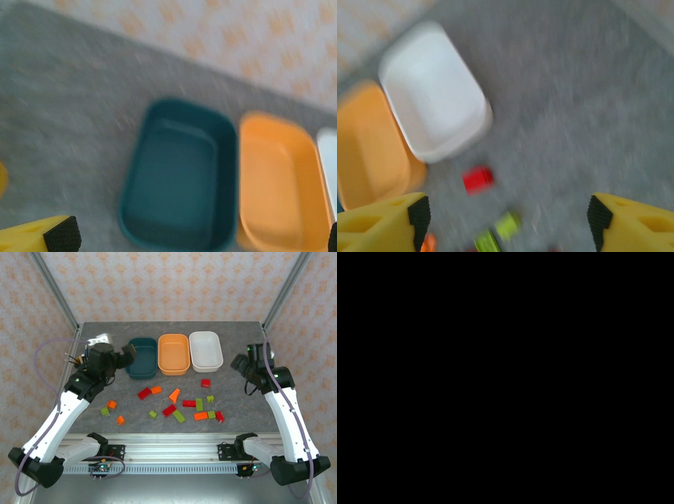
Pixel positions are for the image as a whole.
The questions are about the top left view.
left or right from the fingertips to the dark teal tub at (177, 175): Left.
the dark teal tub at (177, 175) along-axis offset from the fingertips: 292 millimetres.
